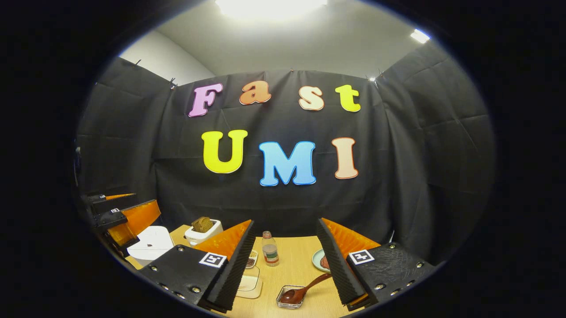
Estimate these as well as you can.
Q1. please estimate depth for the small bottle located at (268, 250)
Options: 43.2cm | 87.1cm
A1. 43.2cm

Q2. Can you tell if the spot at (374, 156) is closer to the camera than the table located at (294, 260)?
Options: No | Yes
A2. No

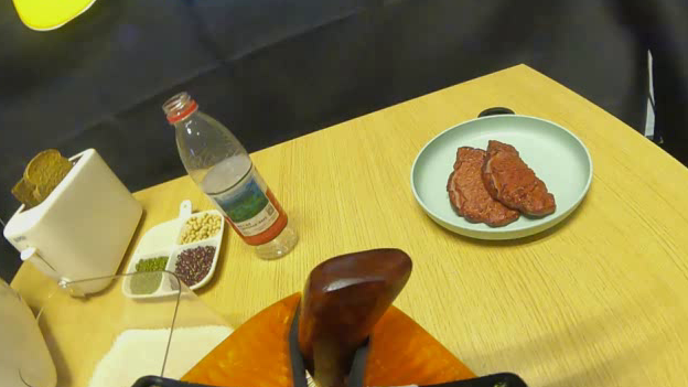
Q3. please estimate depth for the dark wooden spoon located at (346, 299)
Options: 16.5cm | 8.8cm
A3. 8.8cm

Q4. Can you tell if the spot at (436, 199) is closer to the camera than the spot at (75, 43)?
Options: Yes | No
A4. Yes

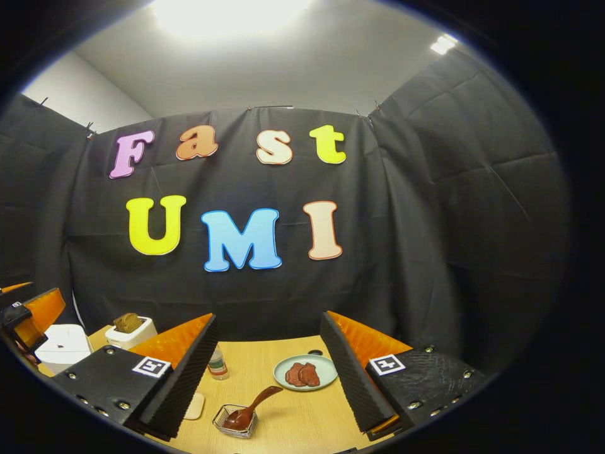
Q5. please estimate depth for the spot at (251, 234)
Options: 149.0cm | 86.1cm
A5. 86.1cm

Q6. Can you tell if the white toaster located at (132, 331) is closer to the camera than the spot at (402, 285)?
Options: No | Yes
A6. Yes

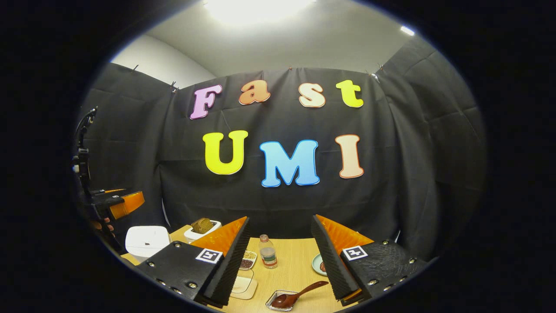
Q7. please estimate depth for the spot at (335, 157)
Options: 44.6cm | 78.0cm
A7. 78.0cm

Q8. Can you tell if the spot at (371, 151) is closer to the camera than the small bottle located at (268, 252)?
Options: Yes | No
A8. No

